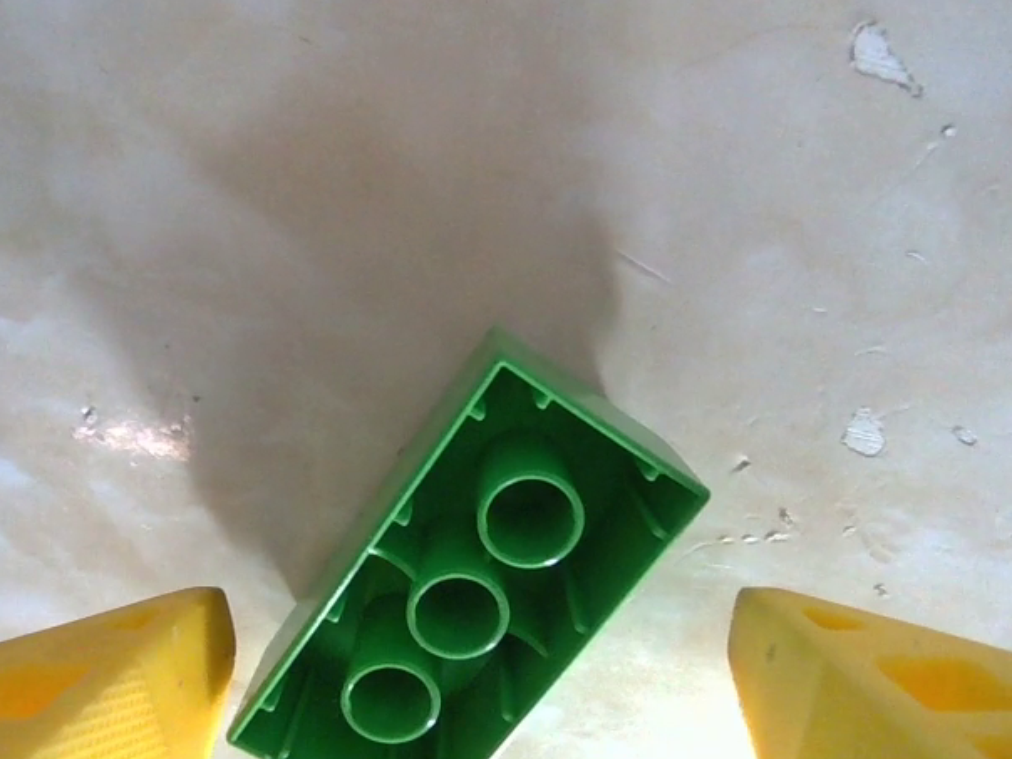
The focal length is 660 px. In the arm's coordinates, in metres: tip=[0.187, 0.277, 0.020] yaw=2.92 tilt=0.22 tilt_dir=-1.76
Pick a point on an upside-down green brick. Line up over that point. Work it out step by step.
Upside-down green brick: pixel (496, 550)
Where the gripper would land: (483, 621)
Gap right in the picture ≈ 0.002 m
Gap up in the picture ≈ 0.016 m
Picture right, in the arm's axes = (cos(yaw), sin(yaw)) = (cos(2.92), sin(2.92)) = (-0.976, 0.220)
Picture up, in the arm's axes = (-sin(yaw), cos(yaw)) = (-0.220, -0.976)
Move = gap right × picture right + gap up × picture up = 0.002 × (-0.976, 0.220) + 0.016 × (-0.220, -0.976) = (-0.005, -0.015) m
Target = tip + move = (0.187, 0.277) + (-0.005, -0.015) = (0.182, 0.262) m
Distance to move = √((-0.005)² + (-0.015)²) = 0.016 m
Lined up before moving (within 0.02 m)? 0.016 < 0.02, so yes
